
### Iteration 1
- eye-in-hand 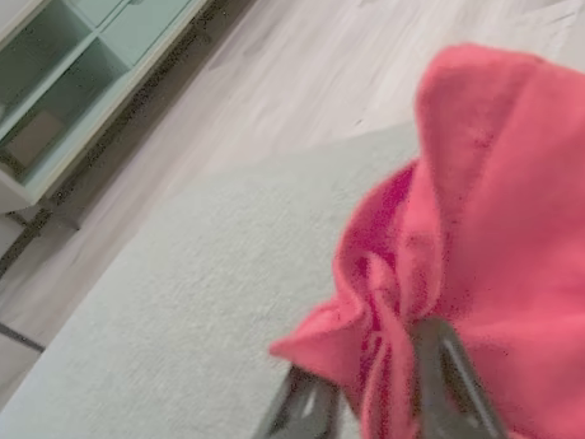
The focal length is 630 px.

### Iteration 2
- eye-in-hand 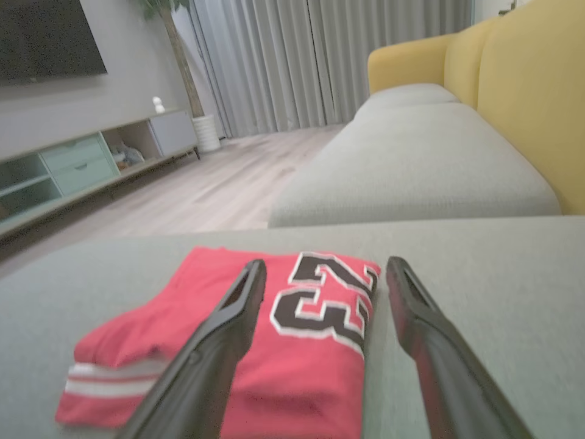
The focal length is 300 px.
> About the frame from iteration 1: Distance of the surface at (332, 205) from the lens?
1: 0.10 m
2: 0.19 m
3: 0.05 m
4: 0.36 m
4: 0.36 m
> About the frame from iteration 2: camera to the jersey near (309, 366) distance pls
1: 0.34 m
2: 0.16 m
2: 0.16 m
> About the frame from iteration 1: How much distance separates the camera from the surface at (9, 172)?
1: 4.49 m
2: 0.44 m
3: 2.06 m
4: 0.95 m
3: 2.06 m
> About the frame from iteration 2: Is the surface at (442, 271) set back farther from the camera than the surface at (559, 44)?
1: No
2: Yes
1: No
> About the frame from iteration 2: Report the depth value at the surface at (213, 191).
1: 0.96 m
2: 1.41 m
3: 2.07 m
3: 2.07 m
